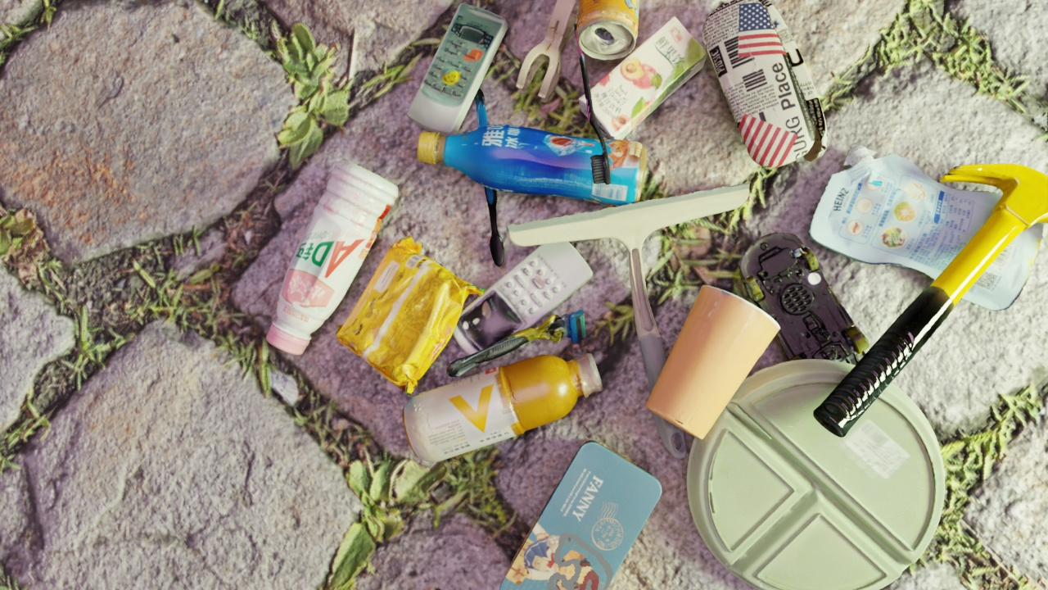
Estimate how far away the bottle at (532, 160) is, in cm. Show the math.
Opposite edges: (417, 147), (645, 176)
True span: about 22.2 cm
Apparent span = sqrt((645 - 417)^2 + (176 - 147)^2) = 230 px
Focal length: about 750 px
Distance from the camera = focal length * true span / apparent span = 750 * 22.2 / 230 = 72.4 cm
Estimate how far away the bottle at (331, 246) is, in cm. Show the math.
Opposite edges: (371, 171), (281, 350)
True span: about 20.1 cm
Apparent span = sqrt((371 - 281)^2 + (350 - 171)^2) = 200 px
Distance from the camera = focal length * true span / apparent span = 750 * 20.1 / 200 = 75.4 cm
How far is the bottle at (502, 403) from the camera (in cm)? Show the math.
Opposite edges: (406, 435), (598, 370)
True span: about 19.3 cm
Apparent span = sqrt((598 - 406)^2 + (435 - 370)^2) = 203 px
Distance from the camera = focal length * true span / apparent span = 750 * 19.3 / 203 = 71.3 cm
